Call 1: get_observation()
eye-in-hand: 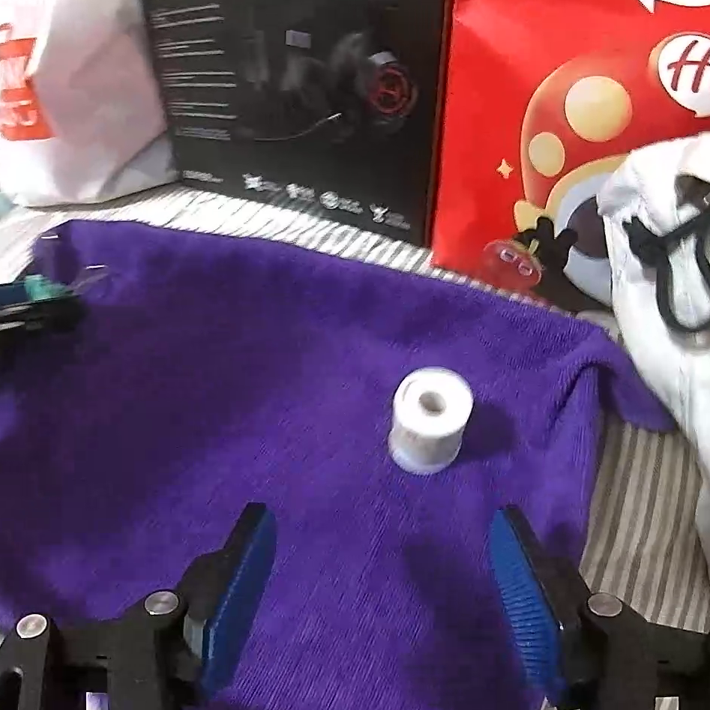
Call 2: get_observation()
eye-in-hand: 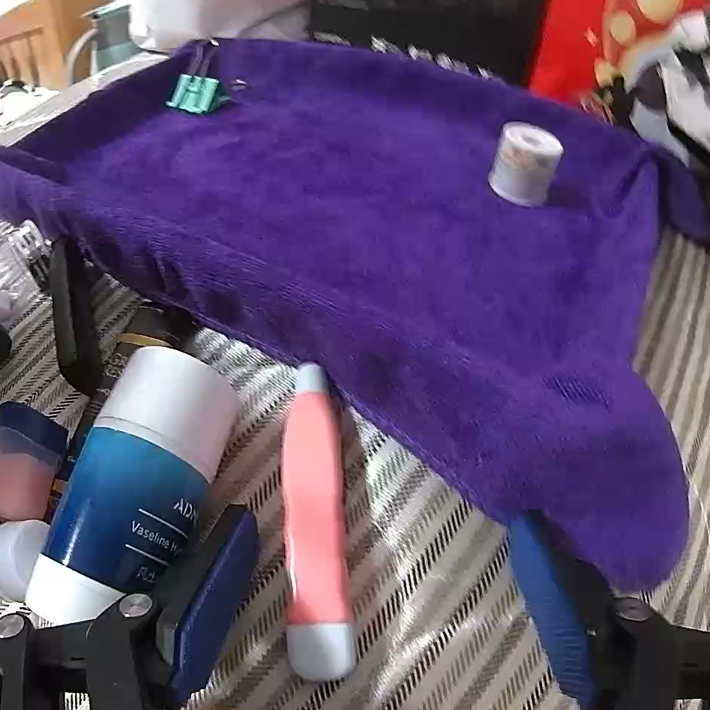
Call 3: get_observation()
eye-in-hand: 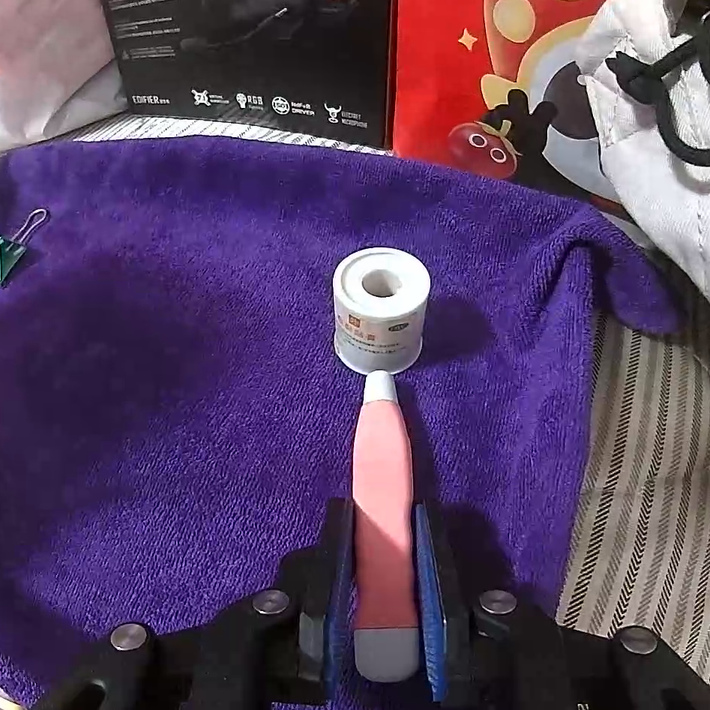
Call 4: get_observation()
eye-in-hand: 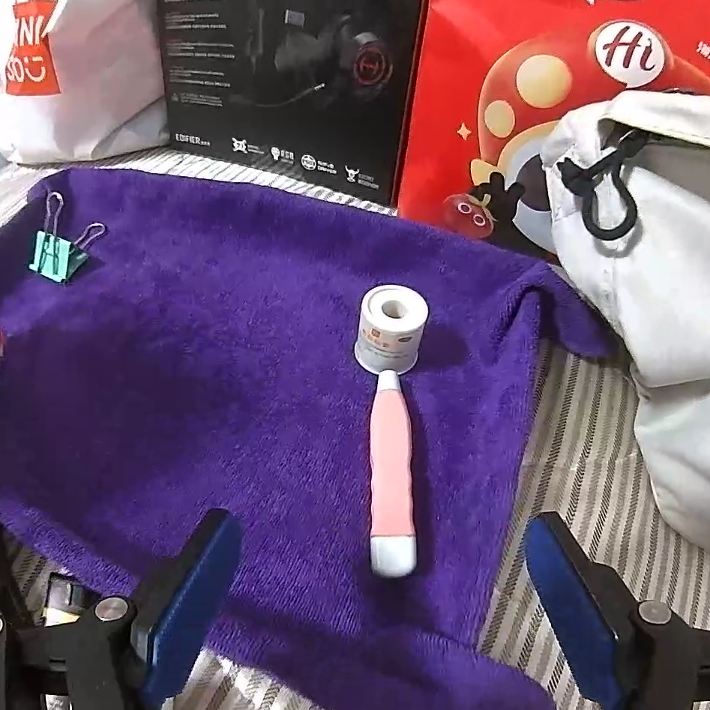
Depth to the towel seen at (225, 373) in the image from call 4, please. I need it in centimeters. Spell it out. twenty centimetres
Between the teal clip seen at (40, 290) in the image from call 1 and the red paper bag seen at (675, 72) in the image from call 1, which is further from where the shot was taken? the teal clip
